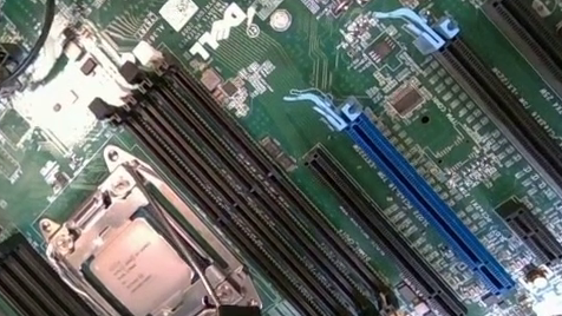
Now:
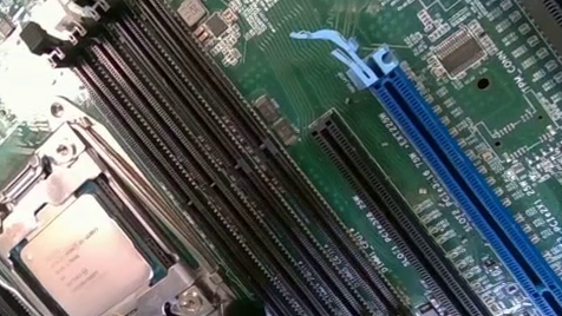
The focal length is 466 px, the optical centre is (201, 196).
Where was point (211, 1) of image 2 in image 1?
[225, 72]
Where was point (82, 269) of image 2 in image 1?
[138, 274]
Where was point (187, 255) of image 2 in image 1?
[218, 258]
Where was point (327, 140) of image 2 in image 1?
[316, 168]
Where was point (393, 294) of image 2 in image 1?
[376, 276]
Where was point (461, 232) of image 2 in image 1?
[421, 227]
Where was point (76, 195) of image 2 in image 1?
[131, 219]
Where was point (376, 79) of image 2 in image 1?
[345, 125]
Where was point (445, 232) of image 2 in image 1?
[409, 228]
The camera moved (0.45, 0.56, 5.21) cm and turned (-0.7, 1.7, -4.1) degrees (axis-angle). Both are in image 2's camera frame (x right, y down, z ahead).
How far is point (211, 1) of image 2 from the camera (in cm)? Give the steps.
Same point in image 1: (225, 72)
Lens distortion: small
Without the rotation = (225, 72) rotated by (0.7, -1.7, 4.1) degrees = (220, 68)
Parallax in y = 68 - 1 = 67 px
Pixels from centre = 68 - 196 = -128 px
Depth = (focal length * move down - pixels from centre * move ahead) / parallax = (466 * 0.56 - (-128) * 5.21) / 67 = (260.96 - (-666.88)) / 67 = 927.84 / 67 = 13.8 cm
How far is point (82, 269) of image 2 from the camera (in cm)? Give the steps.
Same point in image 1: (138, 274)
Lens distortion: small
Without the rotation = (138, 274) rotated by (0.7, -1.7, 4.1) degrees = (119, 263)
Parallax in x = 119 - 82 = 37 px
Pixels from centre = 119 - 201 = -82 px
Depth = (focal length * move right - pixels from centre * move ahead) / parallax = (466 * 0.45 - (-82) * 5.21) / 37 = (209.7 - (-427.22)) / 37 = 636.92 / 37 = 17.2 cm
